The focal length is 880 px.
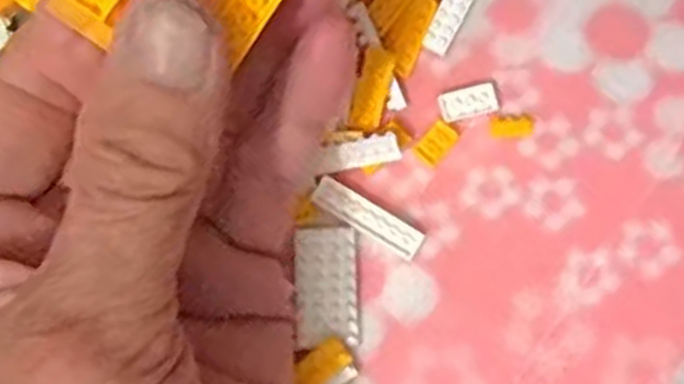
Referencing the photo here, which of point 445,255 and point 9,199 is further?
point 445,255

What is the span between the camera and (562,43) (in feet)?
0.822

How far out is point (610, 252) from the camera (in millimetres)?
238

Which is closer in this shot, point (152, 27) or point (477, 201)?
point (152, 27)

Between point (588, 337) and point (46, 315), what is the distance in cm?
14.6

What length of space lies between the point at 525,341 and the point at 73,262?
0.131m

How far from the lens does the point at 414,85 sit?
0.822ft

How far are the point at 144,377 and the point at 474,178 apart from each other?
0.124 metres

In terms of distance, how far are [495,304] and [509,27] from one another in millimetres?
81

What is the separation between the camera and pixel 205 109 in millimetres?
153

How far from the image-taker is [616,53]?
0.817 ft

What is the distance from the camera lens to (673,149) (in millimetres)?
243

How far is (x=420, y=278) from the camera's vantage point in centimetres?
23.9

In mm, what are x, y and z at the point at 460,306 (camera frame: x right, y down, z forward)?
(32, 31, 238)

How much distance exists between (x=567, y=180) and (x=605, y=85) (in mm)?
30

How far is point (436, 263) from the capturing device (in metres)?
0.240

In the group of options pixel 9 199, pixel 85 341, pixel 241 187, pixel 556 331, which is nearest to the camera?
pixel 85 341

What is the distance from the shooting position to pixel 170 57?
0.150 metres

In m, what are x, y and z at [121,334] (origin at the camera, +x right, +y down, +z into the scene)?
(-0.035, 0.023, 0.146)

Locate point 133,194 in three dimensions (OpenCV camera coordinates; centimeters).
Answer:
(-3.5, 0.0, 15.0)

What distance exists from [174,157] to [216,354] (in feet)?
0.196

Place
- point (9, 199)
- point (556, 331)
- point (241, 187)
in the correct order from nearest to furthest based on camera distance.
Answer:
point (9, 199) → point (241, 187) → point (556, 331)

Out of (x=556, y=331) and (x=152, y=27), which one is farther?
(x=556, y=331)
